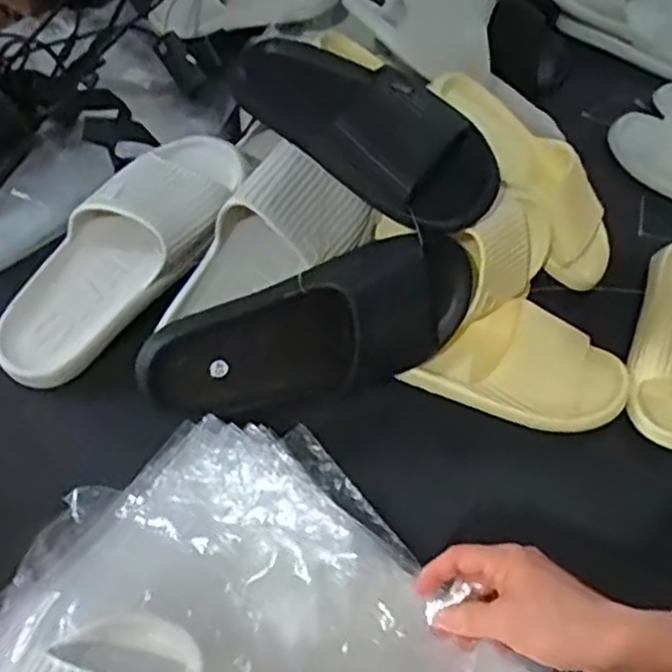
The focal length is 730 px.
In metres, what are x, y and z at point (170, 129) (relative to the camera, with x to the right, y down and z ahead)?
(-0.196, -0.245, 0.868)

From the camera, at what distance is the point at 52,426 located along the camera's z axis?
0.613m

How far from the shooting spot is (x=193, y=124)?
85.5cm

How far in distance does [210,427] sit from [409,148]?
28.0 cm

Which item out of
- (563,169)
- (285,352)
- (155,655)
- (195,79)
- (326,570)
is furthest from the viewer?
(195,79)

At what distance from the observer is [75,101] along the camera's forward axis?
828 mm

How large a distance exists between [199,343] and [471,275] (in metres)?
0.238

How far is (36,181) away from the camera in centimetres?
76.2

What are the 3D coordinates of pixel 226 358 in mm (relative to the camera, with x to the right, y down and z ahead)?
(-87, 18, 579)

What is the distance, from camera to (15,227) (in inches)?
28.07

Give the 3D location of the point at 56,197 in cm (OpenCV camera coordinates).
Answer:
(-28.2, -14.0, 74.1)

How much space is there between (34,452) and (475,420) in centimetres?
37.1

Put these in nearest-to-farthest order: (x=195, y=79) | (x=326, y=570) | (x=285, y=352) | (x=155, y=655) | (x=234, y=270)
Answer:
(x=155, y=655) → (x=326, y=570) → (x=285, y=352) → (x=234, y=270) → (x=195, y=79)

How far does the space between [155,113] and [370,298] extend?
0.466m

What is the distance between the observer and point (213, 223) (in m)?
0.631

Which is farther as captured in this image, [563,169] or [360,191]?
[563,169]

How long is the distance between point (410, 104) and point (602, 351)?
0.933ft

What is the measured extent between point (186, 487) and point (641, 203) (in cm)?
63.6

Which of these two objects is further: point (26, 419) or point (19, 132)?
point (19, 132)

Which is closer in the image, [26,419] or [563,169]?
[26,419]

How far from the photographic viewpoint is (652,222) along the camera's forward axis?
2.786ft

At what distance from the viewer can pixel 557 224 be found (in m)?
0.707

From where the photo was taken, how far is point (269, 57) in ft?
2.284
